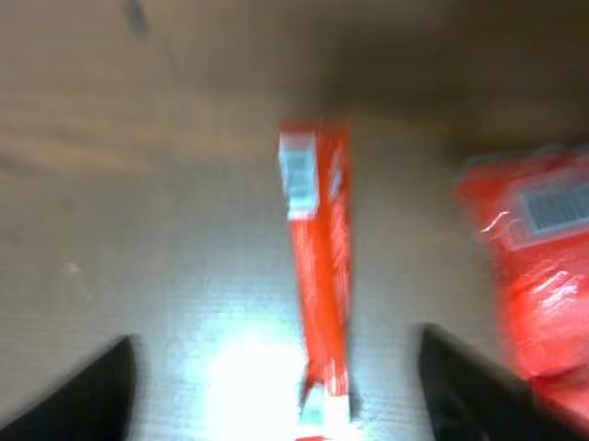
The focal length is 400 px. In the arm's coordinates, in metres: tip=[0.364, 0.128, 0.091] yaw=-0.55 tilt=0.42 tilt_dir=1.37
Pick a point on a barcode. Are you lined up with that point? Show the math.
Barcode: at (568, 206)
Spot straight below the gripper: (298, 284)
Offset right in the picture ≈ 0.100 m
Offset up in the picture ≈ 0.038 m
Picture right, in the arm's axes = (cos(yaw), sin(yaw)) = (cos(-0.55), sin(-0.55)) = (0.853, -0.523)
Picture up, in the arm's axes = (-sin(yaw), cos(yaw)) = (0.523, 0.853)
Move = offset right * picture right + offset up * picture up = 0.100 * (0.853, -0.523) + 0.038 * (0.523, 0.853) = (0.105, -0.020) m
Target = tip + move = (0.364, 0.128) + (0.105, -0.020) = (0.469, 0.108) m
Distance to move = sqrt(0.105^2 + (-0.020)^2) = 0.107 m
Lined up (within 0.02 m)? 0.107 >= 0.02, so no
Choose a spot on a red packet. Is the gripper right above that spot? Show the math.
Red packet: at (313, 143)
Spot straight below the gripper: (298, 284)
Offset right in the picture ≈ 0.007 m
Offset up in the picture ≈ 0.065 m
Picture right, in the arm's axes = (cos(yaw), sin(yaw)) = (cos(-0.55), sin(-0.55)) = (0.853, -0.523)
Picture up, in the arm's axes = (-sin(yaw), cos(yaw)) = (0.523, 0.853)
Move = offset right * picture right + offset up * picture up = 0.007 * (0.853, -0.523) + 0.065 * (0.523, 0.853) = (0.040, 0.052) m
Target = tip + move = (0.364, 0.128) + (0.040, 0.052) = (0.404, 0.180) m
Distance to move = sqrt(0.040^2 + 0.052^2) = 0.066 m
Lined up (within 0.02 m)? 0.066 >= 0.02, so no
